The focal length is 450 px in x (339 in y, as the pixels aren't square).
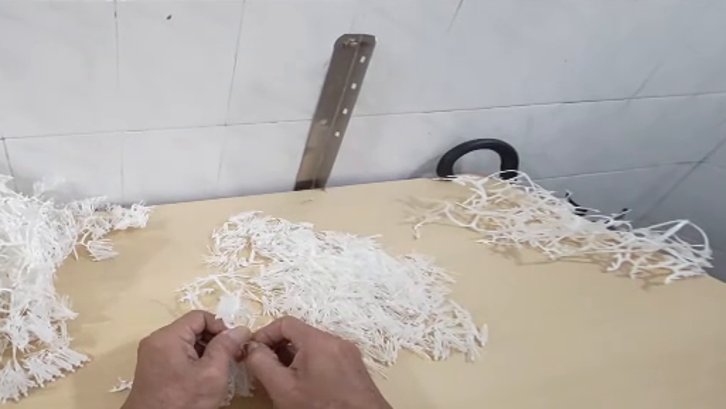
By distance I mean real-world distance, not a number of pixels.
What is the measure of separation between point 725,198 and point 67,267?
1.617 meters

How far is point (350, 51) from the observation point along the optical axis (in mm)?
631

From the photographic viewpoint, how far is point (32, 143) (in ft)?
1.501

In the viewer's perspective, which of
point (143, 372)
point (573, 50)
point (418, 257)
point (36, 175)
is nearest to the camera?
point (143, 372)

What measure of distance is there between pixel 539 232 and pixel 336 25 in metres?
0.444

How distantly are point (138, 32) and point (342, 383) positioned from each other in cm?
49.1

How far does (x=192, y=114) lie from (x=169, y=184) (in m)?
0.142

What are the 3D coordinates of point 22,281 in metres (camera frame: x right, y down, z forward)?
(-0.292, 0.096, 0.331)

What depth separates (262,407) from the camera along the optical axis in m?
0.370

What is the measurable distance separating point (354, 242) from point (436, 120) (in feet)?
1.122

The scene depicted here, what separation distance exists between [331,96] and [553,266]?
396 millimetres

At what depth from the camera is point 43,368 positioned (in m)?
0.317

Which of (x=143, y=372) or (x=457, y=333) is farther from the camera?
(x=457, y=333)

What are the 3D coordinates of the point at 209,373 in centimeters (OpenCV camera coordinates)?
(-10.2, 16.3, 31.3)

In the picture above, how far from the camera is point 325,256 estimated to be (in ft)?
1.832

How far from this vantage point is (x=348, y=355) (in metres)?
0.362

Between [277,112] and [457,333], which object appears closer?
[457,333]

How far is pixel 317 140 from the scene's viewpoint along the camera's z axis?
71.3 cm

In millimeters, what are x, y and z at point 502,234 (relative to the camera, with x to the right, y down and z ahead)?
(165, 54, 748)

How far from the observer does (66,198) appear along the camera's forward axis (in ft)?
1.708

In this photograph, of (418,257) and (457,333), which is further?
(418,257)

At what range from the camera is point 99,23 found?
423 mm

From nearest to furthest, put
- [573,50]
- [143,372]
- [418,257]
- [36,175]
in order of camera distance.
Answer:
[143,372] < [36,175] < [418,257] < [573,50]
